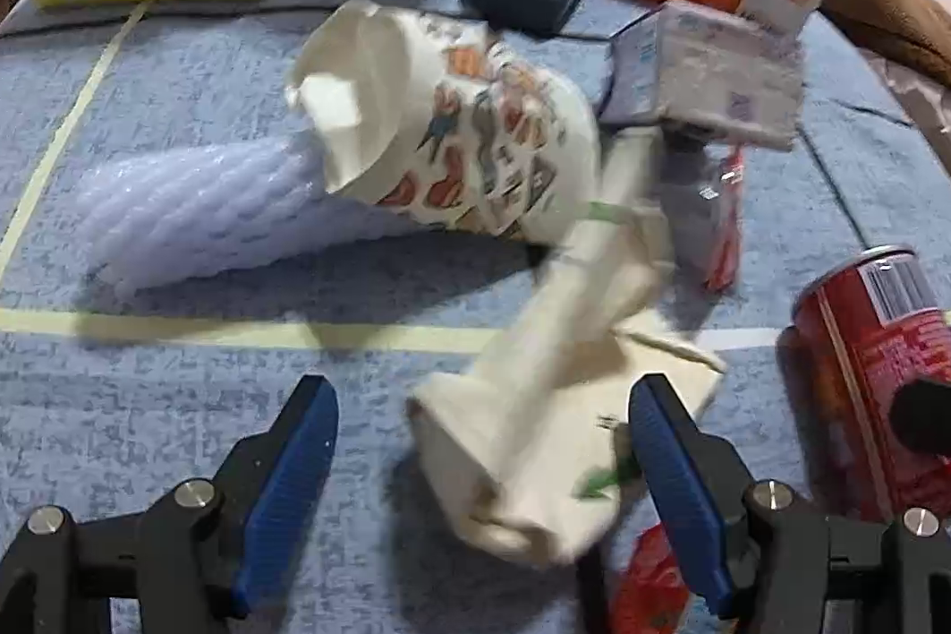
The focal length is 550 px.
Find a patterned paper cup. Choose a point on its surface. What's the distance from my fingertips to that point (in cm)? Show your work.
Where the fingertips would meet: at (479, 387), depth ≈ 13.1 cm
Patterned paper cup: at (454, 127), depth ≈ 12.2 cm
Ahead = object depth - fingertip depth = 12.2 - 13.1 = -0.9 cm
Right of the fingertips ≈ -0.6 cm
Down from the fingertips ≈ -6.1 cm
Distance = sqrt(ahead^2 + right^2 + down^2) = sqrt((-0.9)^2 + (-0.6)^2 + (-6.1)^2) = 6.2 cm
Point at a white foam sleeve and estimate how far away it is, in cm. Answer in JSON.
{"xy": [203, 217], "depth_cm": 11.8}
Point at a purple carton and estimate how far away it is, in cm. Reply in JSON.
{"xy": [713, 73], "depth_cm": 14.4}
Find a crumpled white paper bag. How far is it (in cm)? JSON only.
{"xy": [561, 405], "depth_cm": 10.8}
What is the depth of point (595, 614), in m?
0.105
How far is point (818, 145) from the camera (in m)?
0.242
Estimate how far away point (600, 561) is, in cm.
11.3
